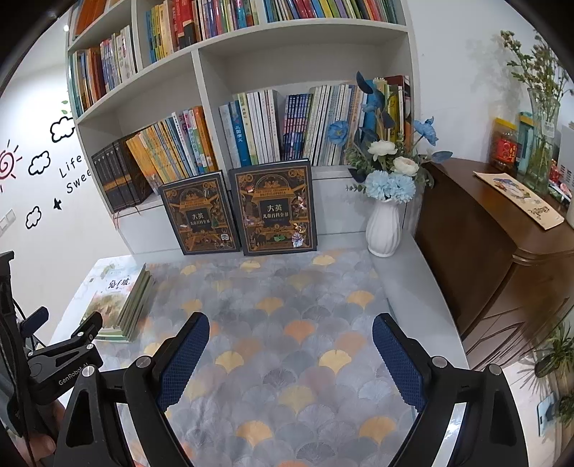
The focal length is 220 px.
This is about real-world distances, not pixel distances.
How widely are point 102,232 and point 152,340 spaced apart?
1.225 metres

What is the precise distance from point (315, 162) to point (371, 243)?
0.252 meters

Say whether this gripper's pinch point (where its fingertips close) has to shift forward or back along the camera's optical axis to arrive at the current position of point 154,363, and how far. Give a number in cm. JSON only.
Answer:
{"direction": "back", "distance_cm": 6.3}

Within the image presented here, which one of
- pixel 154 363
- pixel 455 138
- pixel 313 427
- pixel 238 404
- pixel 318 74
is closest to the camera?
pixel 154 363

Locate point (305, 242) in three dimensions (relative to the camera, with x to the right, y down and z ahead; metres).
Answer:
(0.040, -0.032, 0.572)

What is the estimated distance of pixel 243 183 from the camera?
20.03 inches

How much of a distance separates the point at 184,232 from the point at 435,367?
658 mm

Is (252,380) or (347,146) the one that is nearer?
(252,380)

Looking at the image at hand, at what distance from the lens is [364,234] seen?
0.612 meters

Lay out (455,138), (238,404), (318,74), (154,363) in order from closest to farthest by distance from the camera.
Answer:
(154,363) → (238,404) → (455,138) → (318,74)

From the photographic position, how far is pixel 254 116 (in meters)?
0.469

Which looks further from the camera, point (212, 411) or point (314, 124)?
point (314, 124)

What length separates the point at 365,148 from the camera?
1.465 ft

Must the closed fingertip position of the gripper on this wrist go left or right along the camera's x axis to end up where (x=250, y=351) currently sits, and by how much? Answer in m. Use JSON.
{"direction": "left", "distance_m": 0.073}

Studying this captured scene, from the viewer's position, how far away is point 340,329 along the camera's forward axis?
0.391m

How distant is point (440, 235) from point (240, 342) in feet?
1.620

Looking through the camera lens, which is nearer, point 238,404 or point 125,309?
point 238,404

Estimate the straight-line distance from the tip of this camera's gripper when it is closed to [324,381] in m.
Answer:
0.262

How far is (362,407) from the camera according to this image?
273 millimetres

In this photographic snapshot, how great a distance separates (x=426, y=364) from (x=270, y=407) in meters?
0.321

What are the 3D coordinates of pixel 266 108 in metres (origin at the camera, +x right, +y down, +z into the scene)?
(-0.058, -0.357, 0.454)

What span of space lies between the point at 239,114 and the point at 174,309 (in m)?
0.508

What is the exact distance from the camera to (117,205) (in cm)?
59.1

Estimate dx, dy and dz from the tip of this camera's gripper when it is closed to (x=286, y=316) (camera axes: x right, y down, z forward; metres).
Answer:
(-0.008, 0.087, 0.303)

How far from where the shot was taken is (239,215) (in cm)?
54.9

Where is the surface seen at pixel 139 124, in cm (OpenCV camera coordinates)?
(-56.0, -48.3, 57.3)

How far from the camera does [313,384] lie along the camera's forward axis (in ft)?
1.046
